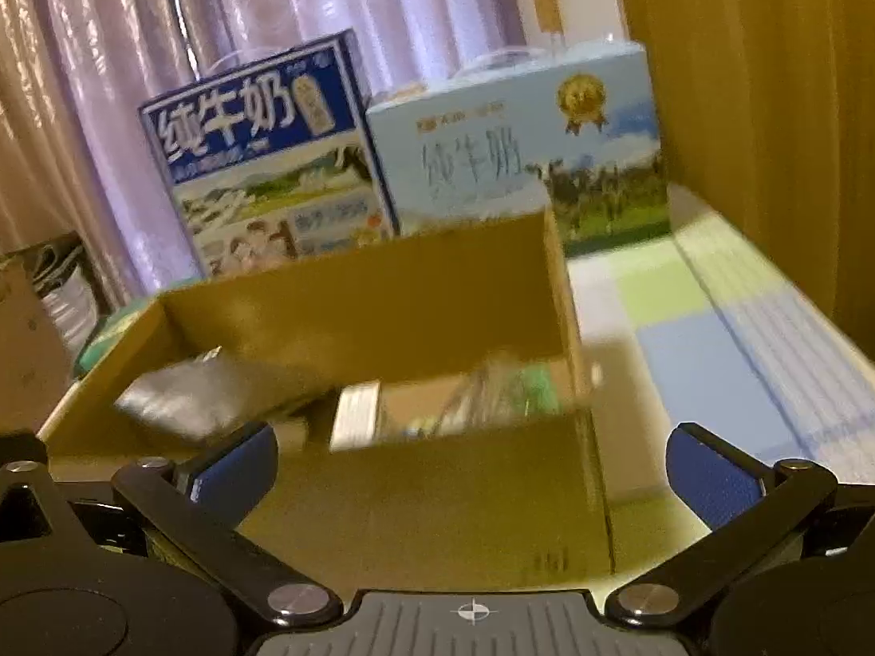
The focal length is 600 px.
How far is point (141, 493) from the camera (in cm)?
7.3
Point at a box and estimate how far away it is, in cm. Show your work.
Position in the image: (564, 133)
Edges: (389, 192), (659, 131)
Apparent size = √((659 − 389)² + (192 − 131)²) = 277 px
Actual size ≈ 27.2 cm
Depth = focal length × actual size ÷ apparent size = 600 × 27.2 ÷ 277 = 58.9 cm
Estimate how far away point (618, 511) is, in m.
0.33
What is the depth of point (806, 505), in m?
0.07
